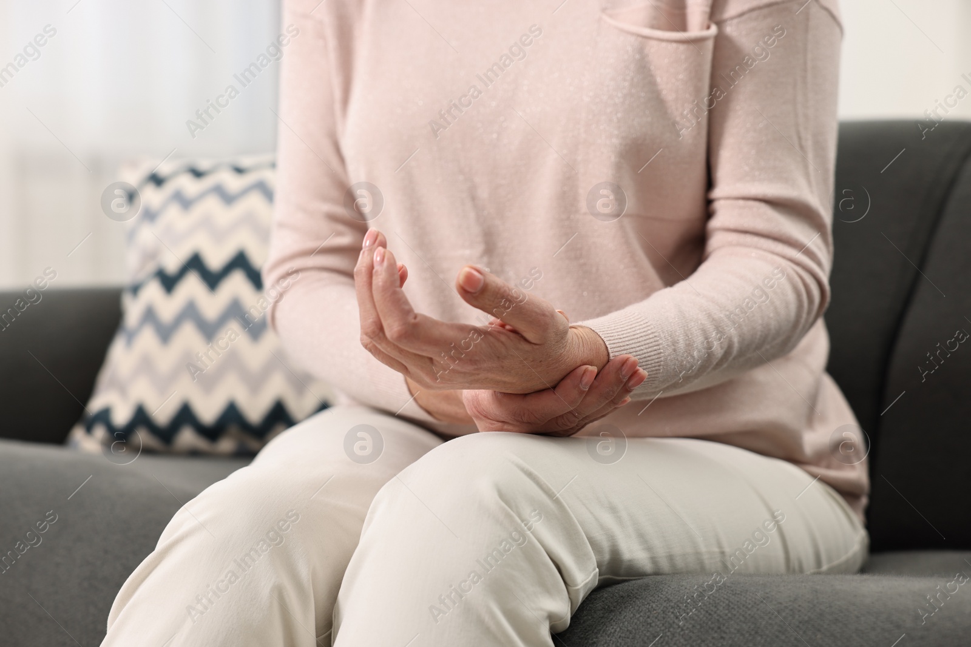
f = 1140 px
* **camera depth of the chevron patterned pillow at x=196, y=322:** 161.1 centimeters
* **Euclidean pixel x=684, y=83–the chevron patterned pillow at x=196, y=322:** 84.0 centimeters
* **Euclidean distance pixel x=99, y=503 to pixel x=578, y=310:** 54.0 centimeters
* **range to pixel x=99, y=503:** 119.2 centimeters
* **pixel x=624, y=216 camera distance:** 108.1 centimeters
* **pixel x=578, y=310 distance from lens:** 110.9 centimeters
